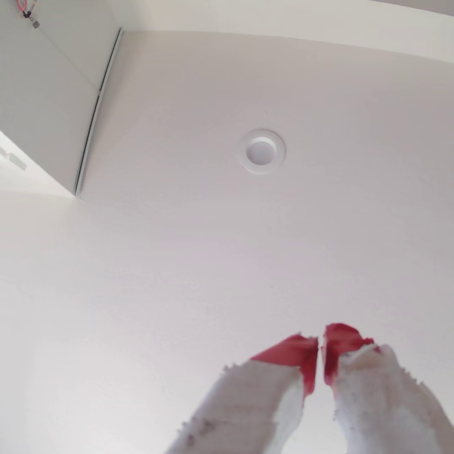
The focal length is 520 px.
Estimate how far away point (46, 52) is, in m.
1.04
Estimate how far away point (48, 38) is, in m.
1.03
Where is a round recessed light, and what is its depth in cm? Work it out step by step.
Location: (261, 150)
Endpoints: (238, 151), (285, 151)
Span in pixels = 285 - 238 = 47 px
Real span ~ 12.2 cm
Depth = focal length * real span / span in pixels = 520 * 12.2 / 47 = 135.0 cm
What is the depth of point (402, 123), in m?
1.33
